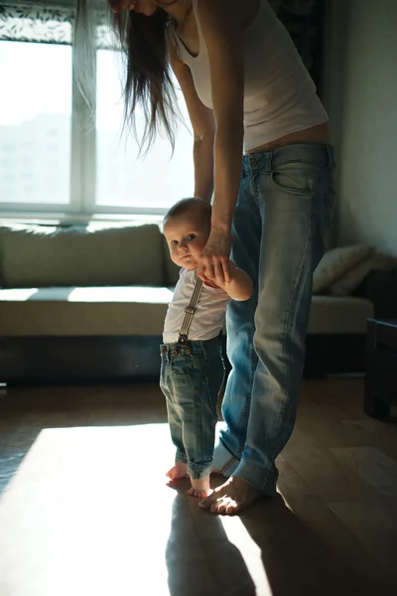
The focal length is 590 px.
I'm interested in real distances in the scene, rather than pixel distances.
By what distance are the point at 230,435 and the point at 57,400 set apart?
1.05 metres

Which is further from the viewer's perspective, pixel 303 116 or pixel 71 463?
pixel 71 463

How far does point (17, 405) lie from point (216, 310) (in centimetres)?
123

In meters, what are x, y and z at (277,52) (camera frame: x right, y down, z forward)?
(0.17, -0.53, 1.28)

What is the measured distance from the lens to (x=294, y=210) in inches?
51.9

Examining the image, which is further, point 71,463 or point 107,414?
point 107,414

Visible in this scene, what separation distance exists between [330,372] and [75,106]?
2.26m

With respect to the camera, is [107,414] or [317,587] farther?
[107,414]

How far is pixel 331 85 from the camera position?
3.90 meters

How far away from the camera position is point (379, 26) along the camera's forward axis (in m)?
3.36

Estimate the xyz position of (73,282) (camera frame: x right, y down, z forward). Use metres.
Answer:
(-0.66, -0.08, 3.16)

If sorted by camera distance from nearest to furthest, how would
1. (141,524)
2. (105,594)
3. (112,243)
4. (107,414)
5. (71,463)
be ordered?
(105,594) → (141,524) → (71,463) → (107,414) → (112,243)

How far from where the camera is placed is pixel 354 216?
3707mm

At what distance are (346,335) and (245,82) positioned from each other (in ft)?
5.80

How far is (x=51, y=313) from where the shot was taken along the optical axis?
8.38 feet

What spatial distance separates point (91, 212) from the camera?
3807 millimetres

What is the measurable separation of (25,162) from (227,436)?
272cm

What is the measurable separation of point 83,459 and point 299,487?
63 cm

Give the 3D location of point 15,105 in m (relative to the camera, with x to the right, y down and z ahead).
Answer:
(-1.14, -1.19, 3.69)

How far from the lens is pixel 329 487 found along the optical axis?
5.09 feet

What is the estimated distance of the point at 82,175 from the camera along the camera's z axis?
3791 millimetres

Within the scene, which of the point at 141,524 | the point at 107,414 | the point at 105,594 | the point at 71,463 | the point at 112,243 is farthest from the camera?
the point at 112,243

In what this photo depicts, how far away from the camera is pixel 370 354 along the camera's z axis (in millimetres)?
2271
